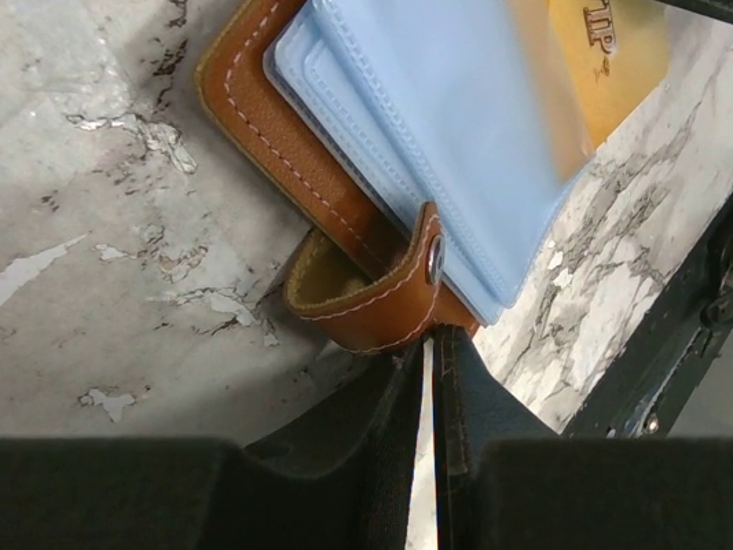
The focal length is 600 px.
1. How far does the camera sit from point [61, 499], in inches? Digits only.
1.4
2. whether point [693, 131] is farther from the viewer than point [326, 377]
yep
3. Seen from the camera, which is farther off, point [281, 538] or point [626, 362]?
point [626, 362]
